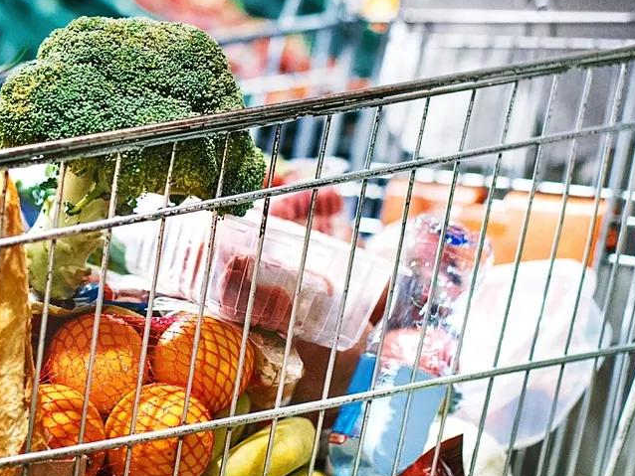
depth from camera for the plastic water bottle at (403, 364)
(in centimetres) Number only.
145.7

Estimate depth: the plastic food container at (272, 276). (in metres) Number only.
1.358

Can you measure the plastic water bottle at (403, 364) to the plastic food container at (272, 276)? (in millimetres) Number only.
165

